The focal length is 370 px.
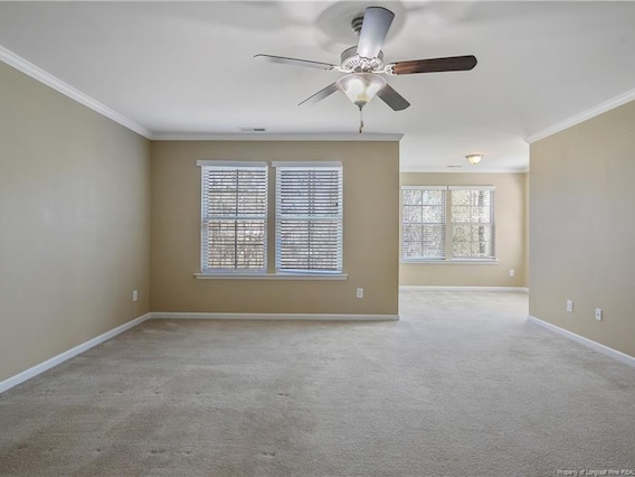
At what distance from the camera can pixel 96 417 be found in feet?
7.87

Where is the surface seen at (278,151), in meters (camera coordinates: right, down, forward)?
(-0.53, -1.19, 5.09)

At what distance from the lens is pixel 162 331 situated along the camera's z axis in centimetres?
441

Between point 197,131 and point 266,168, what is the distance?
1.02 meters

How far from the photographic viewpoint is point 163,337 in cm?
418

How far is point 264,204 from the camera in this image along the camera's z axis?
5.12 metres

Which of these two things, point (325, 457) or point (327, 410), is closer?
point (325, 457)

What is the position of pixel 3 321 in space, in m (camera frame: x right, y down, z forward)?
(-2.33, 0.62, 2.76)

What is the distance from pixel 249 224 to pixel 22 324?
8.97 ft

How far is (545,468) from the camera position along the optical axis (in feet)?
6.21

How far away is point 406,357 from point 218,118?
3314 millimetres

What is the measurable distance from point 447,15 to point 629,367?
3.44 m

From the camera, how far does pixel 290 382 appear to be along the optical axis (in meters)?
2.95

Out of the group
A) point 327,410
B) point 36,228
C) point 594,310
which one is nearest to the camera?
point 327,410

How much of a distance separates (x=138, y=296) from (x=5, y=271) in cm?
208

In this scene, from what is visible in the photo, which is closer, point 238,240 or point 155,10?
point 155,10

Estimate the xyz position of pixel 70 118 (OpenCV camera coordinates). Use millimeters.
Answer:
(-2322, -1132, 3493)

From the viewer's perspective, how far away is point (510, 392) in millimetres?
2782

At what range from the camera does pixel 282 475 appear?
1.84m

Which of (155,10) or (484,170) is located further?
(484,170)

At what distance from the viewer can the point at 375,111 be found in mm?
3988

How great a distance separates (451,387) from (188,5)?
10.4 feet

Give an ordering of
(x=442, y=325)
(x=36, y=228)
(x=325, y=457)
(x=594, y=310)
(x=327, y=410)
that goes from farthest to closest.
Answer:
(x=442, y=325), (x=594, y=310), (x=36, y=228), (x=327, y=410), (x=325, y=457)
